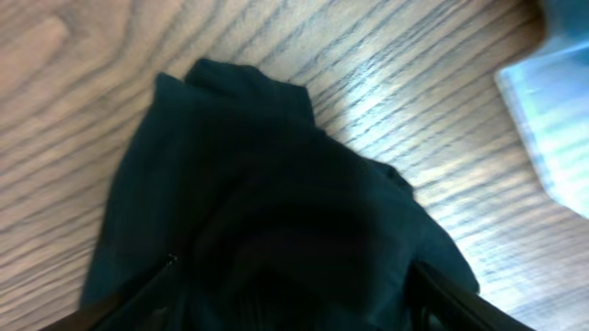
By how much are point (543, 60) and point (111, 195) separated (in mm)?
178

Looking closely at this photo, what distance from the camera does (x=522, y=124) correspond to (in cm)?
11.2

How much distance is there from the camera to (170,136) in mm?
113

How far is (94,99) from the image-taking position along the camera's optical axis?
0.121m

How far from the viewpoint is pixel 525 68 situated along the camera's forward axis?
108mm

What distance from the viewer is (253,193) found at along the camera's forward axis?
10.2 centimetres

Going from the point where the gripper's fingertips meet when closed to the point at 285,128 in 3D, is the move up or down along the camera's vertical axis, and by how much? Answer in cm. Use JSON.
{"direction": "up", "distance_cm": 4.7}

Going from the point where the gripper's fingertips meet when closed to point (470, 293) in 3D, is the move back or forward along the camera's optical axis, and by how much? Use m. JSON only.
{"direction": "back", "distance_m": 0.026}

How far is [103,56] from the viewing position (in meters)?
0.117

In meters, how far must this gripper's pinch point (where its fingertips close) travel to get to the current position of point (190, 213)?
0.044

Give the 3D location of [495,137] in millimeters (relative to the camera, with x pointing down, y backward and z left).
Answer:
(-11, -114, -76)

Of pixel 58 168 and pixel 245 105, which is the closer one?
pixel 245 105

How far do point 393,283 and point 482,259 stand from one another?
66 mm

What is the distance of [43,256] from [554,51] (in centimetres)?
22.7

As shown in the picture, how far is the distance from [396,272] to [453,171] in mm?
56

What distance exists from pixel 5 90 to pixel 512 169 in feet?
0.678

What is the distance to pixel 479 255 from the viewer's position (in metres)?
0.123

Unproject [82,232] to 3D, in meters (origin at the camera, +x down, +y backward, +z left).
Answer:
(0.029, -0.132, 0.096)

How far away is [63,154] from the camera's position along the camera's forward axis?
126mm

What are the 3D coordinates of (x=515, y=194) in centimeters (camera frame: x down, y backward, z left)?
(1.1, -11.7, -8.7)

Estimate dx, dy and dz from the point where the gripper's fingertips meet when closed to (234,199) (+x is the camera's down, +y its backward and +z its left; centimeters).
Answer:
(-2.2, -0.9, 2.1)

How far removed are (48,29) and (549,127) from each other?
0.648 ft

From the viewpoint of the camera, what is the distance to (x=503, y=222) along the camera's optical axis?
0.120 metres
